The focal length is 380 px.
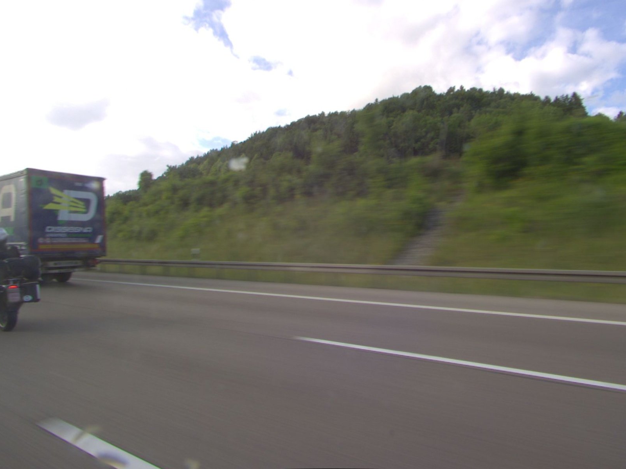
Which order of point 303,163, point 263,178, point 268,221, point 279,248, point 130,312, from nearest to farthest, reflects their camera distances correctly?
point 130,312 < point 279,248 < point 268,221 < point 303,163 < point 263,178

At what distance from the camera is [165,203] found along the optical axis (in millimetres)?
39219

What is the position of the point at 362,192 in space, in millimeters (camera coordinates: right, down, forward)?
(3824, -3092, 29224)

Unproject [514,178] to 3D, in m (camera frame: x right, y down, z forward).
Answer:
(12.85, -3.46, 23.98)

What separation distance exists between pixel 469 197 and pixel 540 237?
21.9 ft

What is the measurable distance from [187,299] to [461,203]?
16909mm

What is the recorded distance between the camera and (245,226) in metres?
28.5

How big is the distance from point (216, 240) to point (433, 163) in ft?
54.0

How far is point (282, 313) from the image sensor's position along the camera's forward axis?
8.52 meters

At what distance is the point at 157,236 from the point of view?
32249 mm

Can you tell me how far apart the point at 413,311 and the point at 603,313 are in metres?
4.02

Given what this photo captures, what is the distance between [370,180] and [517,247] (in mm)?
12658

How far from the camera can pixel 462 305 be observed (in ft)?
30.4

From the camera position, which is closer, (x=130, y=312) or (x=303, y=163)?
(x=130, y=312)

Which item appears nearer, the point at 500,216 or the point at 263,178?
the point at 500,216

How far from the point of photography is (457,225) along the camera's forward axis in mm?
19484

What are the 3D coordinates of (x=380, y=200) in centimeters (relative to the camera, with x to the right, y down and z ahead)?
(451, -216, 2529)

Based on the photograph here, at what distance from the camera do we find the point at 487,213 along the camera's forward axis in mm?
18076

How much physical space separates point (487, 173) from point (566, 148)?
4289 mm

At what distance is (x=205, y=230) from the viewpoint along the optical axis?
30.6m

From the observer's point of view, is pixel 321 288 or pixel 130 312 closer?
pixel 130 312

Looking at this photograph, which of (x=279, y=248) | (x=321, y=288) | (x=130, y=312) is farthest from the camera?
(x=279, y=248)

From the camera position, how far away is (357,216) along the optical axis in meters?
24.7
